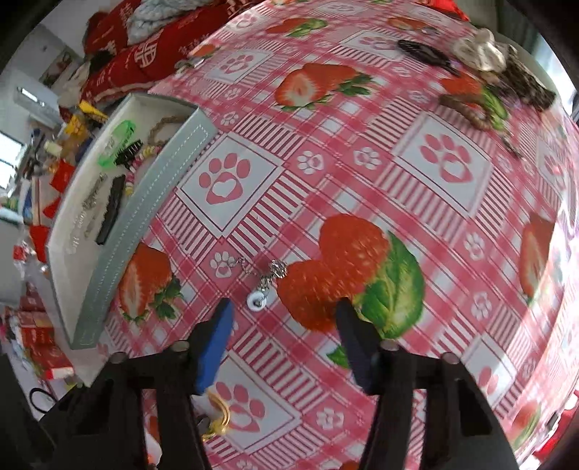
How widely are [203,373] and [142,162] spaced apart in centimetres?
22.2

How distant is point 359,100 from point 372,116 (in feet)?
0.071

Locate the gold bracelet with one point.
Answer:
(216, 415)

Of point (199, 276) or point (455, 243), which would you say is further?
point (199, 276)

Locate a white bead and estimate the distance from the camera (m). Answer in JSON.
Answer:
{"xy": [256, 302], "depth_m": 0.134}

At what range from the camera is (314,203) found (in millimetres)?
143

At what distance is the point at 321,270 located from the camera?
0.134 metres

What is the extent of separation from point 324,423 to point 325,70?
296mm

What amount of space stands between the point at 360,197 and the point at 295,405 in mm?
144

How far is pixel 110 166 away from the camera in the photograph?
21.6 centimetres

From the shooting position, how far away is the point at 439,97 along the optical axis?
0.413 feet

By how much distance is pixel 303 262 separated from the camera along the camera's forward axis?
0.451ft

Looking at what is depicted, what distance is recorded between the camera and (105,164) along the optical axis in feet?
0.690

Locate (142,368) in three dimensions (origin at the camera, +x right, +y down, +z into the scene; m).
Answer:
(-0.053, 0.046, 0.062)

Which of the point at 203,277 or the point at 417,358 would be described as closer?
the point at 417,358

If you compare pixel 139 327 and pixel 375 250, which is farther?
pixel 139 327

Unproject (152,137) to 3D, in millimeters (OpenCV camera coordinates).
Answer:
(-147, -123, 197)

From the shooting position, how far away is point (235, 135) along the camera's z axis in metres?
0.173

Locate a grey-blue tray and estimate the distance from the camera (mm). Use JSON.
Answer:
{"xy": [144, 224], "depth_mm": 171}

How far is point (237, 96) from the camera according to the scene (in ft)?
0.608
